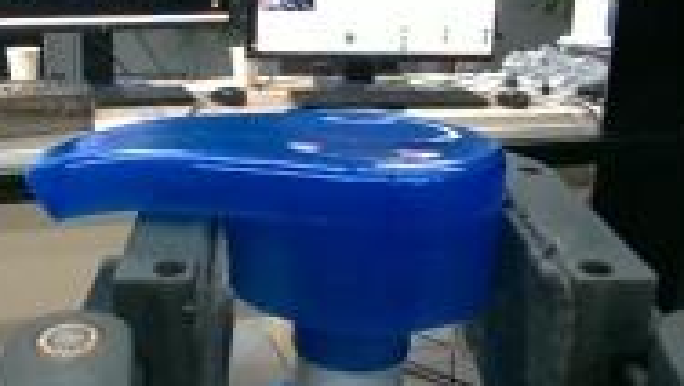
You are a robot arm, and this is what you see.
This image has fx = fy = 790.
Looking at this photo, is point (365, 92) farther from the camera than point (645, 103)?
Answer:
yep
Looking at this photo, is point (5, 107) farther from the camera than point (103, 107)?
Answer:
nope
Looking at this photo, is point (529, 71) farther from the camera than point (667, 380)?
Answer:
yep
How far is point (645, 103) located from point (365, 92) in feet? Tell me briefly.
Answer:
The distance from point (645, 103) to point (365, 92) is 2.1ft.
